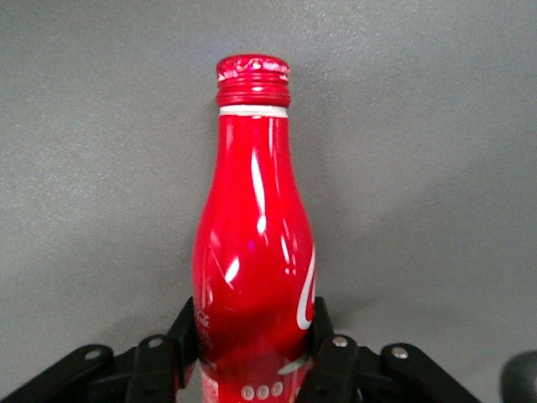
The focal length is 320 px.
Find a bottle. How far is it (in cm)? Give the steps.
Location: (254, 251)
Edge pixels: (198, 228), (310, 228)
Apparent size = 310 - 198 = 112 px
Actual size ≈ 4.2 cm
Depth = focal length * actual size / apparent size = 320 * 4.2 / 112 = 12.0 cm
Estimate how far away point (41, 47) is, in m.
0.138
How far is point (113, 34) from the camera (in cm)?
13.8
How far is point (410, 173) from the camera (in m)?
0.155
